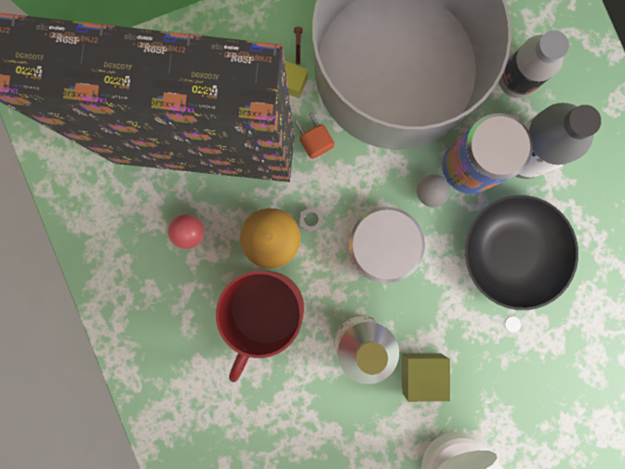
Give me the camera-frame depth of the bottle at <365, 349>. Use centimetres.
About 56.5 centimetres
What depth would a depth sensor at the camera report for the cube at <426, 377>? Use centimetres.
About 64.9 centimetres
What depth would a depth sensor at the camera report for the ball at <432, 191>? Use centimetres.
About 66.9 centimetres
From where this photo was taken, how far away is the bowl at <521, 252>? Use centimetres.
About 69.8 centimetres
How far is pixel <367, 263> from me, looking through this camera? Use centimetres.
About 66.7 centimetres
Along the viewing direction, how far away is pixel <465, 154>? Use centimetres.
About 59.8 centimetres
